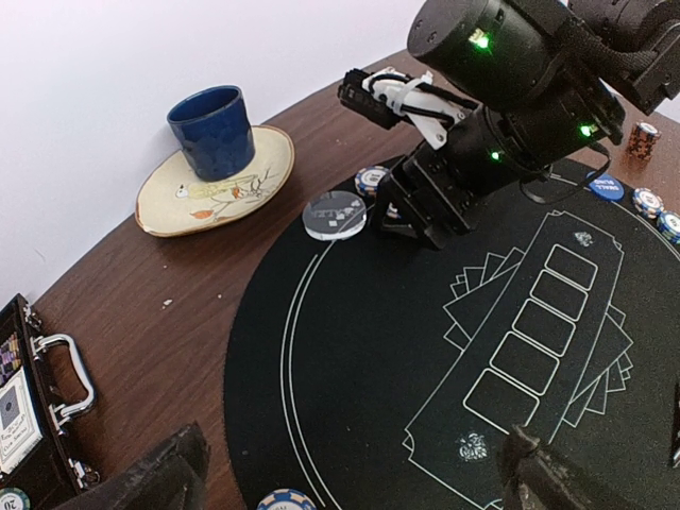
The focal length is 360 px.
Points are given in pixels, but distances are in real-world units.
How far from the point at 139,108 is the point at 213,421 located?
361 millimetres

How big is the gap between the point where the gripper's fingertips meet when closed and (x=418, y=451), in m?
0.131

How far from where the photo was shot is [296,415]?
0.735 ft

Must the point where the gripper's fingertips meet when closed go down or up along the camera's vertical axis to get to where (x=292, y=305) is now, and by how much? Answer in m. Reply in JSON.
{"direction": "up", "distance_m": 0.022}

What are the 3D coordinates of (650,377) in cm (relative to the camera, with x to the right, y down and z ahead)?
(22.9, 8.5, 19.7)

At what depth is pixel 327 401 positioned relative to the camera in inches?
9.00

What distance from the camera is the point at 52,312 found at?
311mm

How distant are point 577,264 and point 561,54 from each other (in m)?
0.194

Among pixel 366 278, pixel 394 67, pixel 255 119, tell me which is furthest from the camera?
pixel 394 67

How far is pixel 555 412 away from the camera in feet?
0.656

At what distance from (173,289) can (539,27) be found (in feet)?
1.126

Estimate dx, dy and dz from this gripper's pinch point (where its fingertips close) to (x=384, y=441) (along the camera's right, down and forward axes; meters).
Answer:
(0.021, 0.058, 0.114)

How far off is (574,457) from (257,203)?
0.344m

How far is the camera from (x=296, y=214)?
353 millimetres

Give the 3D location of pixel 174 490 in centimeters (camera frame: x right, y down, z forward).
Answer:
(-4.6, 6.0, 7.5)

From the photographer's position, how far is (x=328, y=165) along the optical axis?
0.399m

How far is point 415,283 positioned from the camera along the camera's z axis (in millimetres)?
281

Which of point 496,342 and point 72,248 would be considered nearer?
point 496,342

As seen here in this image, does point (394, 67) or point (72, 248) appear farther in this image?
point (394, 67)

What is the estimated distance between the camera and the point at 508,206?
1.063ft

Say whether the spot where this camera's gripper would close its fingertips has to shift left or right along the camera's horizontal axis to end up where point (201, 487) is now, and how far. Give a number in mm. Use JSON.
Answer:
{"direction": "left", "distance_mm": 45}

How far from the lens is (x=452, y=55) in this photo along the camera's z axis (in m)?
0.136

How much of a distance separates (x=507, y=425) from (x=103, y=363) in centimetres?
33.3

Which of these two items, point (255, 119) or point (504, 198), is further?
point (255, 119)

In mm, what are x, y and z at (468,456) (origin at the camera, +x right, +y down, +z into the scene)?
(74, 118, 193)

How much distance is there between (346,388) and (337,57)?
0.541m

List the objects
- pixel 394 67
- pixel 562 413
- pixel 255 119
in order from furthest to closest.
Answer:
pixel 394 67, pixel 255 119, pixel 562 413
